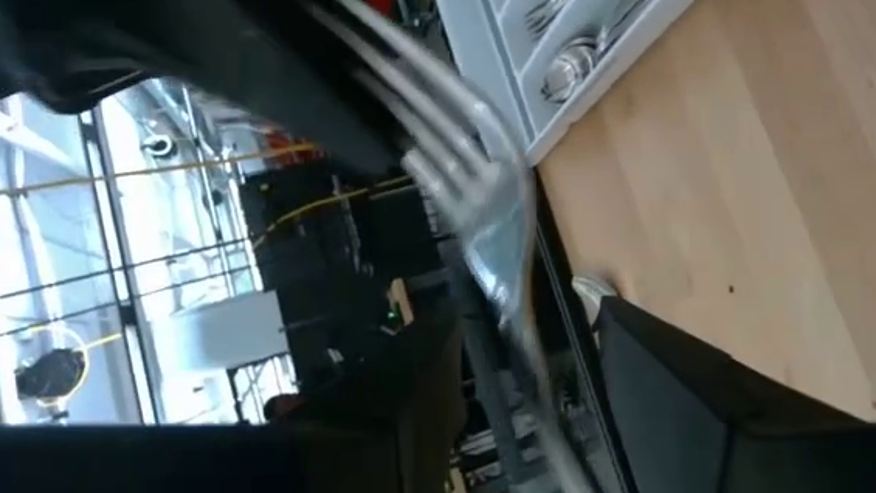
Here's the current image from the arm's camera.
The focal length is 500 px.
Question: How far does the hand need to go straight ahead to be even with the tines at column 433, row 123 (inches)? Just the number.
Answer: 0.3

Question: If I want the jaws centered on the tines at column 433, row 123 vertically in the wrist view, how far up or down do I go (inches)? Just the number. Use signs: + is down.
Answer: -1.7

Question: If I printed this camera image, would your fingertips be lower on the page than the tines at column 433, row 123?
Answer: yes

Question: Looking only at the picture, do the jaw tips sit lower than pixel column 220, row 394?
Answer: no

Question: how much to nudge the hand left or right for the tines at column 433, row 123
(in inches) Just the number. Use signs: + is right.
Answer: -0.9

